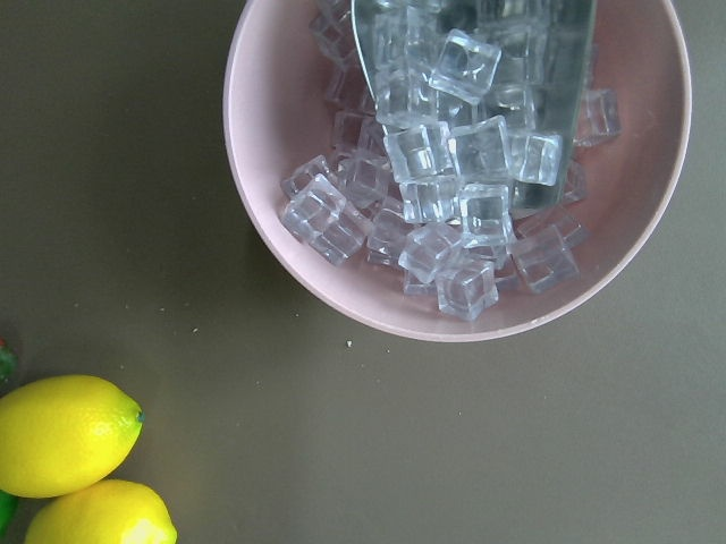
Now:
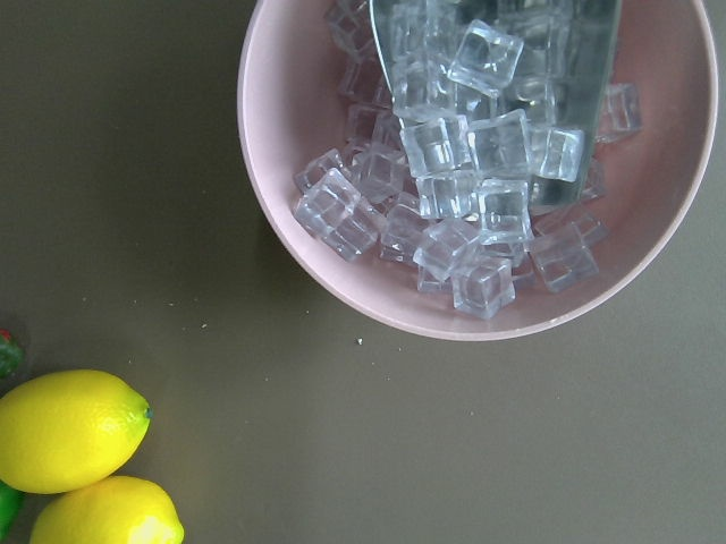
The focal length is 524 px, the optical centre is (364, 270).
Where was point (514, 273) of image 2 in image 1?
[497, 275]
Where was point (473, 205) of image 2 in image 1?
[456, 209]
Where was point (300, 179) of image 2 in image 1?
[287, 185]
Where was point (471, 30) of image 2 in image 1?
[450, 38]
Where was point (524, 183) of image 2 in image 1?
[505, 187]
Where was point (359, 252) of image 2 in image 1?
[345, 256]
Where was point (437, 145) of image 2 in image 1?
[419, 151]
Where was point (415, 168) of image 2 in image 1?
[399, 173]
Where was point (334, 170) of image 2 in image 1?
[319, 176]
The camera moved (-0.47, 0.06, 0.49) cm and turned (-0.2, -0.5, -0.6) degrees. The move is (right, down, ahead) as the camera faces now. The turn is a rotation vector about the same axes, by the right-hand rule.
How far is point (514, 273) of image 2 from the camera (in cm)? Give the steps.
Same point in image 1: (497, 275)
Lens distortion: small
With the camera's turn undone = (497, 275) rotated by (0.2, 0.5, 0.6) degrees = (502, 275)
Disparity in x = 502 - 514 = -12 px
Pixels from centre = 502 - 364 = 138 px
Depth = (focal length · move right - pixels from centre · move ahead) / disparity = (524 · (-0.47) - 138 · 0.49) / (-12) = (-246.28 - 67.62) / (-12) = -313.9 / (-12) = 26.2 cm
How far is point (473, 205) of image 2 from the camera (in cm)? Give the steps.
Same point in image 1: (456, 209)
Lens distortion: small
With the camera's turn undone = (456, 209) rotated by (0.2, 0.5, 0.6) degrees = (461, 208)
Disparity in x = 461 - 473 = -12 px
Pixels from centre = 461 - 364 = 97 px
Depth = (focal length · move right - pixels from centre · move ahead) / disparity = (524 · (-0.47) - 97 · 0.49) / (-12) = (-246.28 - 47.53) / (-12) = -293.81 / (-12) = 24.5 cm
